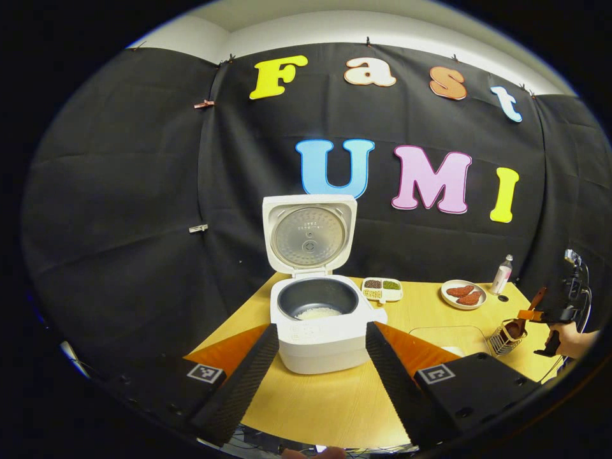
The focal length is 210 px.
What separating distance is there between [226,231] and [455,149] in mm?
1132

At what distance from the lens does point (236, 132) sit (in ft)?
2.705

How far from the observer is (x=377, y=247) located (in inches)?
32.64

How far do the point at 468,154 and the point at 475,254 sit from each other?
0.485 meters

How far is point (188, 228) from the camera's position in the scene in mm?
844

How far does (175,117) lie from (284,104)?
51.0cm

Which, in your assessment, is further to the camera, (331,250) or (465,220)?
(465,220)

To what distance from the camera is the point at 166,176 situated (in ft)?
2.294

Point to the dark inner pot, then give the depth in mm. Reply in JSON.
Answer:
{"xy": [319, 302], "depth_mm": 568}

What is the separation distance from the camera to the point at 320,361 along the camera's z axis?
31.1cm

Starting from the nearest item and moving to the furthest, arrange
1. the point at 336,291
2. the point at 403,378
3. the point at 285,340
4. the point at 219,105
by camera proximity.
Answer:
the point at 403,378 < the point at 285,340 < the point at 336,291 < the point at 219,105

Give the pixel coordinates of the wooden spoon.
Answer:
(535,301)

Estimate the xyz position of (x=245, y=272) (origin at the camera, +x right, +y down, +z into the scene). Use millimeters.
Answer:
(-330, 260, 1039)

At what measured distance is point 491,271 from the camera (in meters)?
0.614

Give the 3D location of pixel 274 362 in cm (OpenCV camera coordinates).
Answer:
(-8.4, 36.1, 38.9)

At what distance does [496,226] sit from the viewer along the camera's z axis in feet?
1.901

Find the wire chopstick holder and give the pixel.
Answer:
(502,342)

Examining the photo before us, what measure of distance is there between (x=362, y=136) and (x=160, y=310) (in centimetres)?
119.5

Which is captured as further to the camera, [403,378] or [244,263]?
[244,263]

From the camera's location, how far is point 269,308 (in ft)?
2.076

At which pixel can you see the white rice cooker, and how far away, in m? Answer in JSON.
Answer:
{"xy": [319, 331], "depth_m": 0.315}
